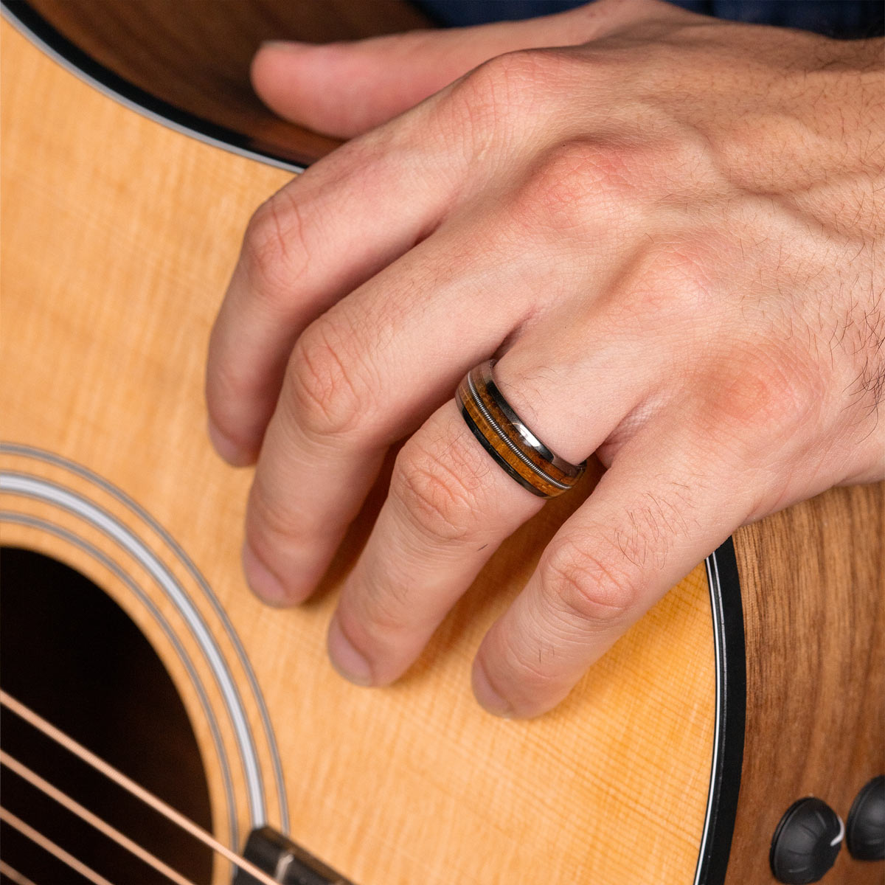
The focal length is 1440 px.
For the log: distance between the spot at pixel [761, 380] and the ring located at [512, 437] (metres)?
Roughly 0.036m
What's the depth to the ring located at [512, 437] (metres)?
Roughly 0.203m
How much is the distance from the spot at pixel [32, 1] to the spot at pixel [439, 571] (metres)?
Roughly 0.153m
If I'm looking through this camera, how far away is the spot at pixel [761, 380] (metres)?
Roughly 0.200m
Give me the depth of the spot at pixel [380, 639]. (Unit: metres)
Roughly 0.227m
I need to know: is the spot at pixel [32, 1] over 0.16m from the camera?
Yes
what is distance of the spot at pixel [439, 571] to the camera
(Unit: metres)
Roughly 0.217m
